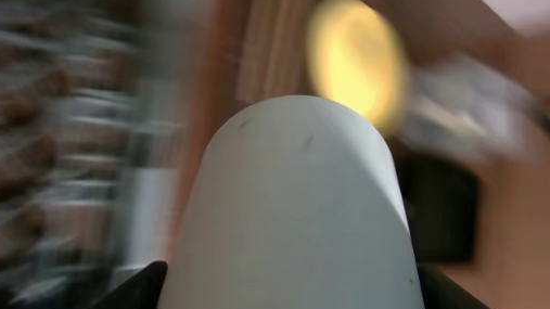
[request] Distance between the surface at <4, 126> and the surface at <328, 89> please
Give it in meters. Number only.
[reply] 0.336
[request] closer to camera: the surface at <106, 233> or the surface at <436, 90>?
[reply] surface at <106, 233>
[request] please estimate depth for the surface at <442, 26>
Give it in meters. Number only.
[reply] 0.642
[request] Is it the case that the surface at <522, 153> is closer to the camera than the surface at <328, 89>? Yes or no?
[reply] No
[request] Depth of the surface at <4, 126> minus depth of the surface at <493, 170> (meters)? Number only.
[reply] -0.462
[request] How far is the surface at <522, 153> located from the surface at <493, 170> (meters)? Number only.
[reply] 0.067
